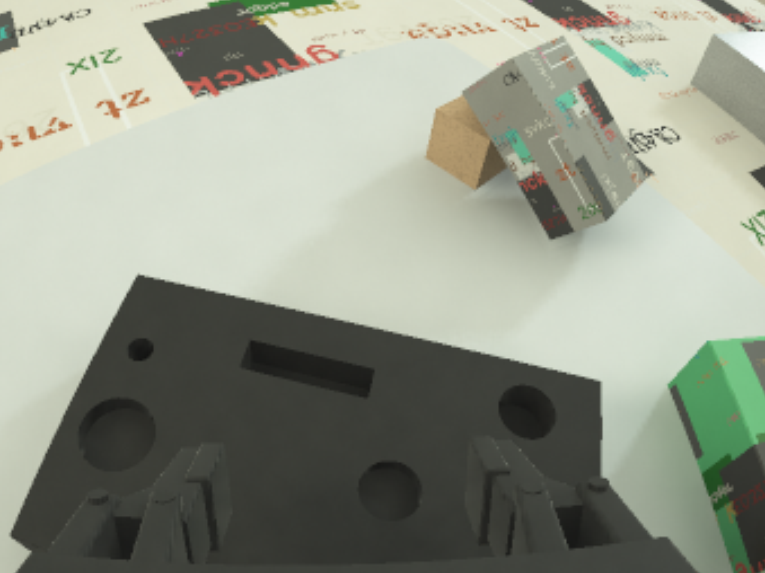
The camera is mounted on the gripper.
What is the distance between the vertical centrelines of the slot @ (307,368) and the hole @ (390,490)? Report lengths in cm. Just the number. 4.9
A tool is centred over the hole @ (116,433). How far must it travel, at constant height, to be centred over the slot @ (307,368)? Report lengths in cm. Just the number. 6.6
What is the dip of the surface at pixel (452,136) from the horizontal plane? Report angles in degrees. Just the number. 89
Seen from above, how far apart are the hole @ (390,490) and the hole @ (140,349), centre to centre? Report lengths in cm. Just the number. 9.5
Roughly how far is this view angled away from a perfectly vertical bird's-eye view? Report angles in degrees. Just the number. 41
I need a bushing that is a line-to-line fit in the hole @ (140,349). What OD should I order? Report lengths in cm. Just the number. 0.9
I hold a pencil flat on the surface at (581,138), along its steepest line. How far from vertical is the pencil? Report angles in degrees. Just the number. 55
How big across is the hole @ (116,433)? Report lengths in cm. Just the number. 2.6
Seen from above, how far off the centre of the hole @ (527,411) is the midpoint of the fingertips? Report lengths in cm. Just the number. 7.1
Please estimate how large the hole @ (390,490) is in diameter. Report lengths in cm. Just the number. 1.9
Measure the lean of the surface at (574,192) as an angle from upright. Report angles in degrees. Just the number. 1
